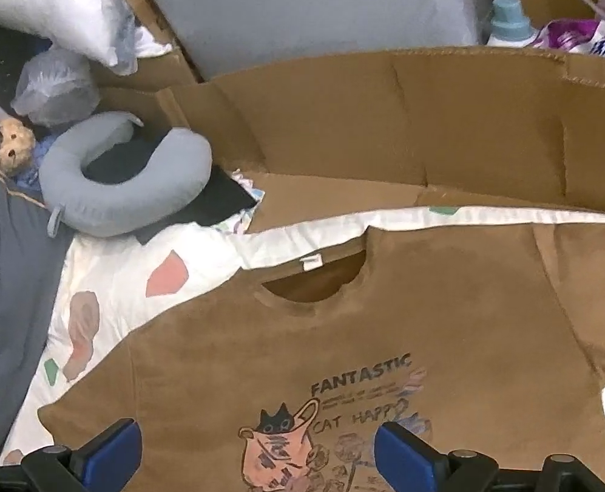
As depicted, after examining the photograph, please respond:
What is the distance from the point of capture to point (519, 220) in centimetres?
53.6

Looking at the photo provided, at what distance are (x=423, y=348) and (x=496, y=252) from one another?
153mm

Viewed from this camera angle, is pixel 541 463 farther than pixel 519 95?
No

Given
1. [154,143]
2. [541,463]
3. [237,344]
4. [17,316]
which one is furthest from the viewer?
[154,143]

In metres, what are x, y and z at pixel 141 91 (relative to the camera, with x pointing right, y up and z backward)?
(-0.273, 0.280, -0.735)

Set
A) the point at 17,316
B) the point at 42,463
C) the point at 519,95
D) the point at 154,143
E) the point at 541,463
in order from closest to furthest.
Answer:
the point at 42,463 < the point at 541,463 < the point at 519,95 < the point at 17,316 < the point at 154,143

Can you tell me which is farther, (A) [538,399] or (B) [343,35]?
(B) [343,35]

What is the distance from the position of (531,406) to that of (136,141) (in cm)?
72.9

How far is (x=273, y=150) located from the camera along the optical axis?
30.73 inches

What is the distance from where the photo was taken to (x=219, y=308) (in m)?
0.60

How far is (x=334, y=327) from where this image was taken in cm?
52.7

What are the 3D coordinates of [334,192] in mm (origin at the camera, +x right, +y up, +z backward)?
(52, 86, -731)

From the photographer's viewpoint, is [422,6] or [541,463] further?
[422,6]

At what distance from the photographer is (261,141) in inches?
30.70

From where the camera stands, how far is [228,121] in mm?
759

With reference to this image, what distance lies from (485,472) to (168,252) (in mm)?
630

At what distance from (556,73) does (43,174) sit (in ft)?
2.55

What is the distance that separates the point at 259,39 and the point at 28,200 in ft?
1.55

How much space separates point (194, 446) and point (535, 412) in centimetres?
38.0

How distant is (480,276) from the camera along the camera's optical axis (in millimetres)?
499

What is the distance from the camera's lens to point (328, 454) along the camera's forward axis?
42.9cm

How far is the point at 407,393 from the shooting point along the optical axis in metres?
0.44

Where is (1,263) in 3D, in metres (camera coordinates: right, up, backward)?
(-0.491, -0.010, -0.632)
